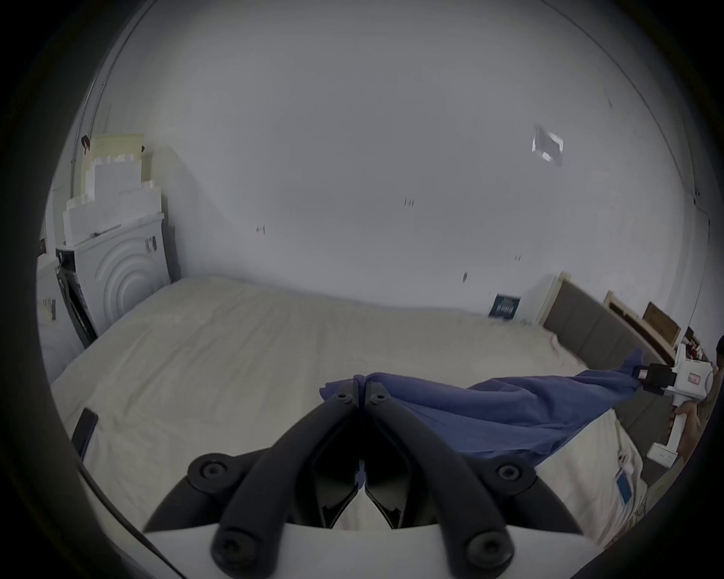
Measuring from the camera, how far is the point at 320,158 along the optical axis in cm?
75.5

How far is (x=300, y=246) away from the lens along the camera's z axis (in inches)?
36.22

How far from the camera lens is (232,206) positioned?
0.847m

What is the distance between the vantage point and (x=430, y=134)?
68.7 cm

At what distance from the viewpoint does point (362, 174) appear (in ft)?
2.560

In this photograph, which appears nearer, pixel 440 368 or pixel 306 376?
pixel 306 376

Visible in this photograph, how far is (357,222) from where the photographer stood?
866 mm

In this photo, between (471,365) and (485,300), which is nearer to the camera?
(471,365)

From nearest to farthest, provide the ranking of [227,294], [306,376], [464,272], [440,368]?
[306,376] < [440,368] < [227,294] < [464,272]

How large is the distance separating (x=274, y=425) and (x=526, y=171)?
1312mm

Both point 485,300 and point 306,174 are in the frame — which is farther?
point 485,300

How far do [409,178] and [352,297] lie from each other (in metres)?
0.592

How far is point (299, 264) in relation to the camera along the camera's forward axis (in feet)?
3.143

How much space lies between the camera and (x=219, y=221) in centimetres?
87.8

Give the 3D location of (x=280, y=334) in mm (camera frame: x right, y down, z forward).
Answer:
(-265, 146, 652)

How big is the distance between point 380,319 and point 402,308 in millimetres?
160

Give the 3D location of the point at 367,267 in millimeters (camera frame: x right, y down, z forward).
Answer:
(20, -99, 948)

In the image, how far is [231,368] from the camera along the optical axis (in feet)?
1.576

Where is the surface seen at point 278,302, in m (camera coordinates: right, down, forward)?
(-0.342, 0.051, 0.832)

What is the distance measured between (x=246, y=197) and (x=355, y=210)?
51.3cm

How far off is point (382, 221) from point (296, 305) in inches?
19.42

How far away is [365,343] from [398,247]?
0.445 m

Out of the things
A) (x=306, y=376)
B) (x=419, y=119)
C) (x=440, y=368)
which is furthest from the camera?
(x=419, y=119)
